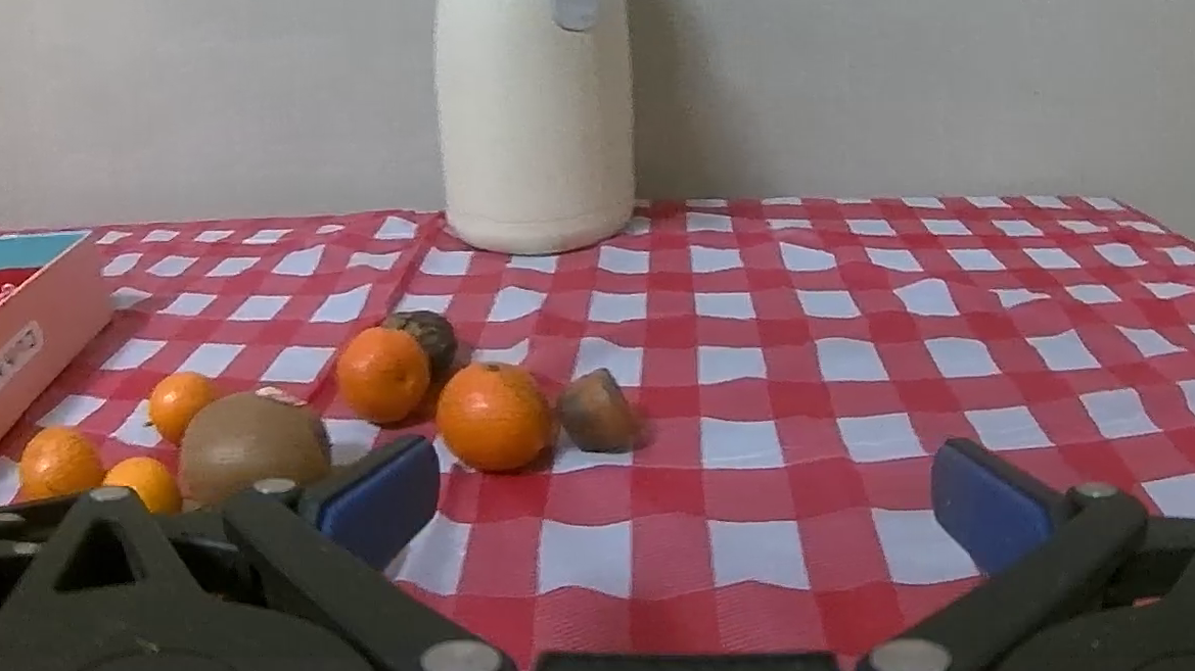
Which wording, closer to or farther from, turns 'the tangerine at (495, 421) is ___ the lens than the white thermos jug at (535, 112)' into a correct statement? closer to
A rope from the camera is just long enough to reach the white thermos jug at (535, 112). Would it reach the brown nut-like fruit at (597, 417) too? yes
